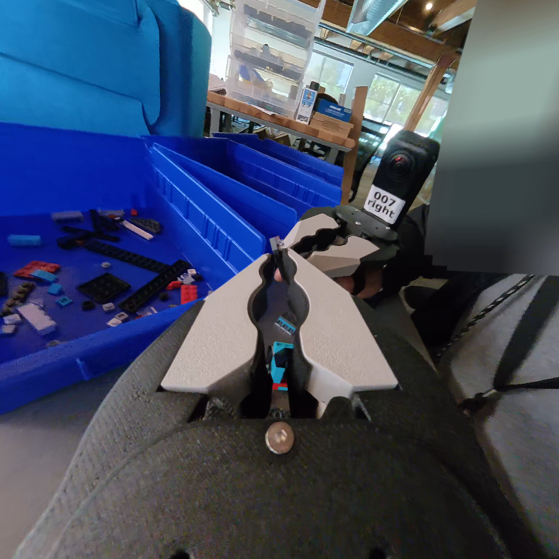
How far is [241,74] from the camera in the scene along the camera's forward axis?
1288 mm

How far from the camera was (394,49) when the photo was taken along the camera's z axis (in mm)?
4948

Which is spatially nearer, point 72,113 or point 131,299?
point 131,299

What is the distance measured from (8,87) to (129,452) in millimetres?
565

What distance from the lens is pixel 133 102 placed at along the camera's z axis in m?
0.370

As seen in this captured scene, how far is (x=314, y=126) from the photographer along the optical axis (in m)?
1.349

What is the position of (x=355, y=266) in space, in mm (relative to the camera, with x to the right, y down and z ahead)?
(60, -10, 185)

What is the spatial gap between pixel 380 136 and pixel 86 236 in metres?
2.261

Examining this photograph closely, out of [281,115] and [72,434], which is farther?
[281,115]

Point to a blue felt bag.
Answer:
[90,60]

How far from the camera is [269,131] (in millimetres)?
2852

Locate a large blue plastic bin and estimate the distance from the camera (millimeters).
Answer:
(211,230), 262 millimeters

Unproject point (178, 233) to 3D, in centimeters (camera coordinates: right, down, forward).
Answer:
(-13.6, -6.3, 31.7)

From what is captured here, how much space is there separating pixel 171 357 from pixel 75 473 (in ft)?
0.098

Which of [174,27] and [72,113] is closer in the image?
[174,27]

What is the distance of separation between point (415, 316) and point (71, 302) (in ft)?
1.505

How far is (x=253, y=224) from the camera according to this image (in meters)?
0.335

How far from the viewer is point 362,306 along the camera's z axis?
0.093m

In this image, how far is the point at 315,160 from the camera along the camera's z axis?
0.646 m

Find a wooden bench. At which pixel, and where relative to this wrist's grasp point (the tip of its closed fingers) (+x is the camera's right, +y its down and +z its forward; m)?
[287,121], offset (0.045, -0.869, 1.160)
